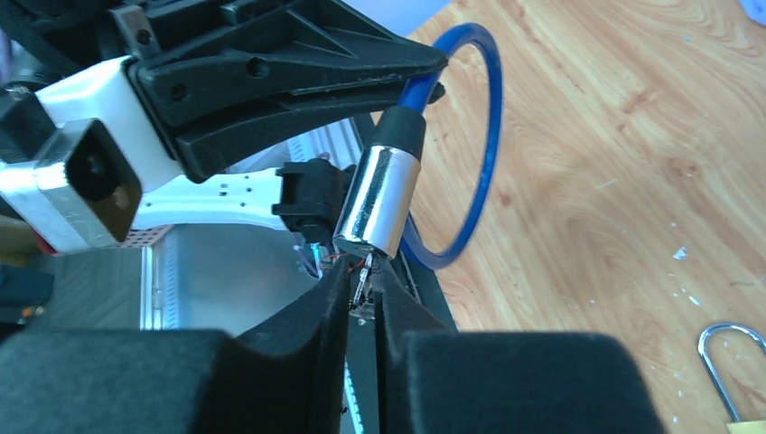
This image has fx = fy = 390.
Does the chrome cylinder measure less than 0.5 inches from side to side?

no

Tell me the actual length of the chrome cylinder.

Around 1.7 inches, longest side.

Tell me which of the brass padlock and the chrome cylinder is more distant from the lens.

That would be the brass padlock.

